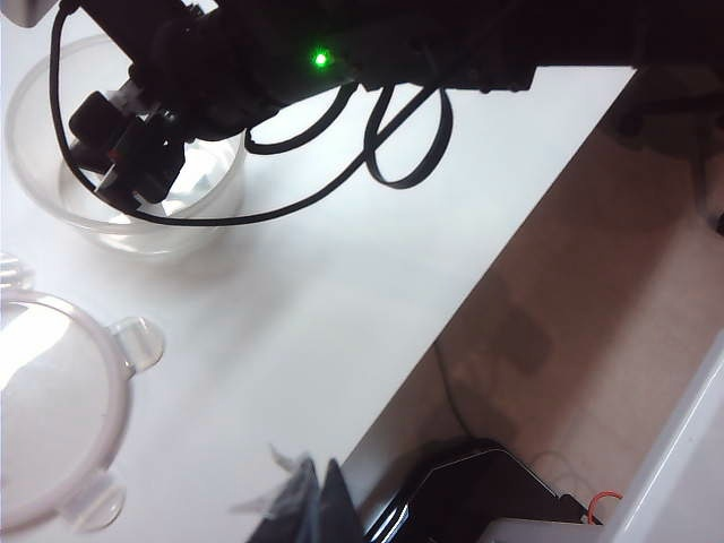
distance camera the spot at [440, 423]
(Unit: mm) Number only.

1146

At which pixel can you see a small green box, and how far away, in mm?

Not in this picture.

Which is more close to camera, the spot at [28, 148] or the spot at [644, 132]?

spot at [28, 148]

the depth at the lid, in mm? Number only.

350

